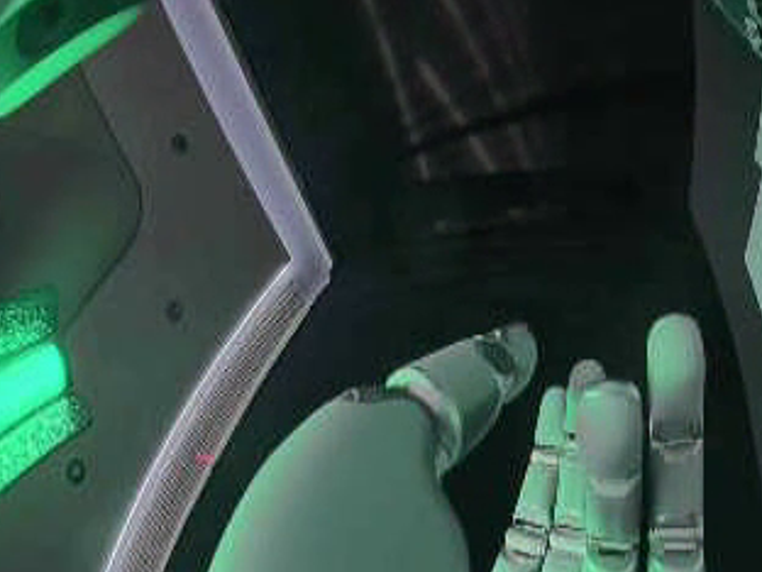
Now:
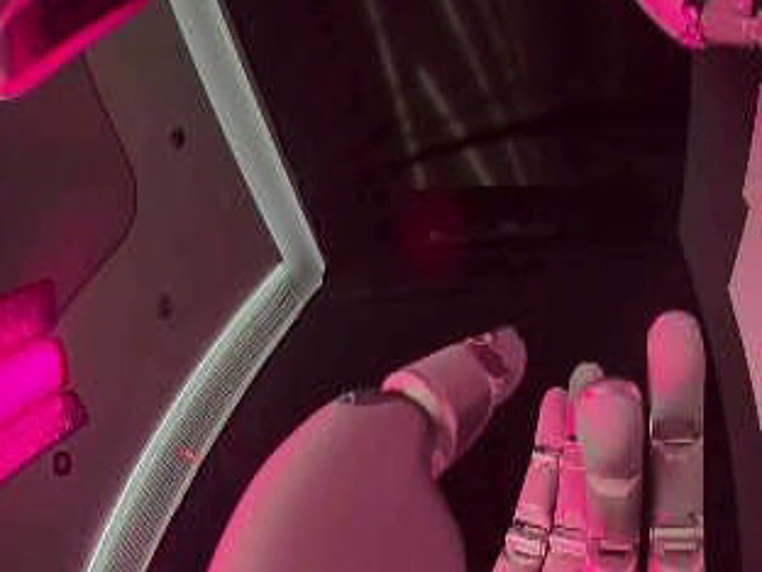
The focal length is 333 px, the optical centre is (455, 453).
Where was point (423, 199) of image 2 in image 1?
[428, 189]
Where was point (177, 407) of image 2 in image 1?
[188, 409]
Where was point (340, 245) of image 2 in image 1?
[346, 241]
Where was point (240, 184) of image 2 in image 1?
[244, 185]
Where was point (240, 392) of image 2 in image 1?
[251, 392]
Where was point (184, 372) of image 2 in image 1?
[194, 375]
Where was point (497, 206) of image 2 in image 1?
[503, 192]
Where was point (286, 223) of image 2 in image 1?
[292, 222]
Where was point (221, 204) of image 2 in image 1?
[225, 206]
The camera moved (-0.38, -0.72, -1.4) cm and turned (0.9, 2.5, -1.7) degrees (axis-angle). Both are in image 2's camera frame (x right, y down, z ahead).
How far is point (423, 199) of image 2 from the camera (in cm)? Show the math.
Match in image 1: (428, 189)
Lens distortion: too large to triangulate
Estimated depth ~ 131.1 cm
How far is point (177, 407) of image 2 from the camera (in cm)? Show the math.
Match in image 1: (188, 409)
Lens distortion: too large to triangulate
Estimated depth ~ 103.1 cm
